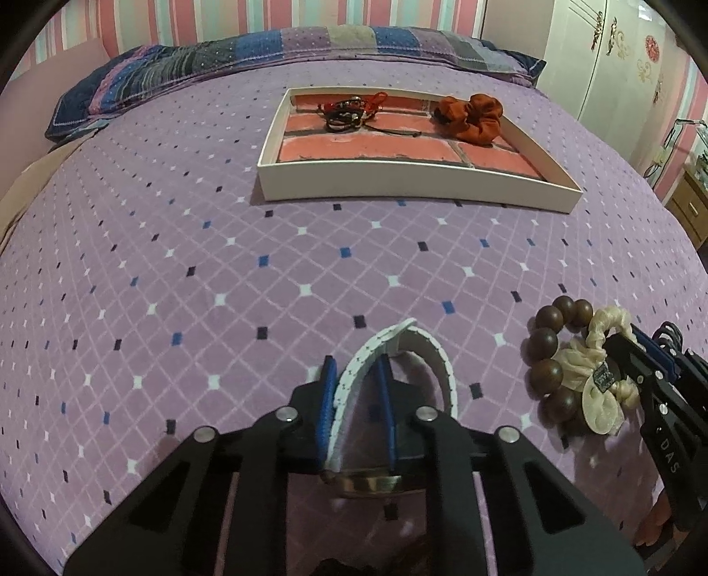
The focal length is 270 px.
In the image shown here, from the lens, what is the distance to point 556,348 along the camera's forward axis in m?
0.121

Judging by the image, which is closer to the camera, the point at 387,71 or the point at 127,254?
the point at 127,254

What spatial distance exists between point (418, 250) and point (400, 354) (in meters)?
0.077

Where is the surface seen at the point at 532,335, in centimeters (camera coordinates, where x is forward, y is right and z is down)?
(13.3, 10.4, 2.6)

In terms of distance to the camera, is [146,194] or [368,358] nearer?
[368,358]

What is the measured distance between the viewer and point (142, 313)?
0.458ft

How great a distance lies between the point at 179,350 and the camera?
128 millimetres

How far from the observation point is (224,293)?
15.2cm

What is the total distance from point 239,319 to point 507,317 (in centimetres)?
15.9

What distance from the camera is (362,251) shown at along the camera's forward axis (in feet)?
0.578

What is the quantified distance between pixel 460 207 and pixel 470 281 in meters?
0.082

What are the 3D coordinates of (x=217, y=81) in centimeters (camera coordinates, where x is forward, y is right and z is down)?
(56.9, -42.0, -63.9)

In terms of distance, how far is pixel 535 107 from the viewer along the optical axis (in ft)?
1.763

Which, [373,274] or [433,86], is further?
[433,86]

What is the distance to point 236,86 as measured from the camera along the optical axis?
1.573 ft

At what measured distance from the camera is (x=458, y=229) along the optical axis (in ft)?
0.639

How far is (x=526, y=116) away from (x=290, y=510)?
0.744m
